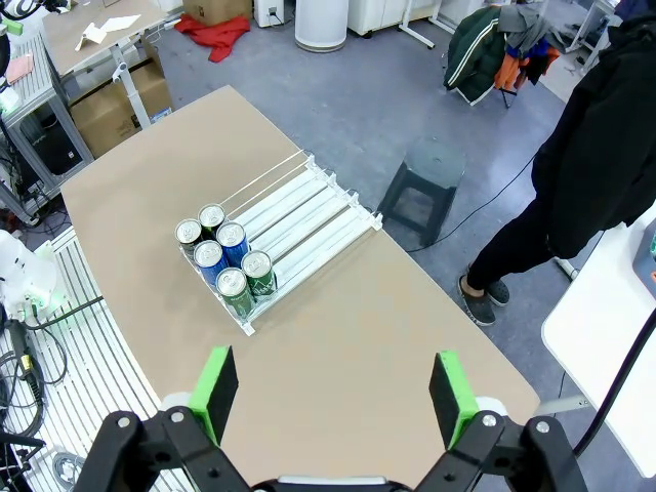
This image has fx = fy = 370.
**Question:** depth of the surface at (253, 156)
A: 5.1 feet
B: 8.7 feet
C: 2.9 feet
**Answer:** C: 2.9 feet

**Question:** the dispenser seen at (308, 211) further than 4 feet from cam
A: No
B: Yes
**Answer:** A: No

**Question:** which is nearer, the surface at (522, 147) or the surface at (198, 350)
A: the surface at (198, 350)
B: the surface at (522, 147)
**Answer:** A: the surface at (198, 350)

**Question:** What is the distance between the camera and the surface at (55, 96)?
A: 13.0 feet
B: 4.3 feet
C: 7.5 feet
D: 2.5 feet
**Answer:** B: 4.3 feet

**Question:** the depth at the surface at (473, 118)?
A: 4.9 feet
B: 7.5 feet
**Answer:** B: 7.5 feet

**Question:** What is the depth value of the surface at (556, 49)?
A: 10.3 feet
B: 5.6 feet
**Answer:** B: 5.6 feet

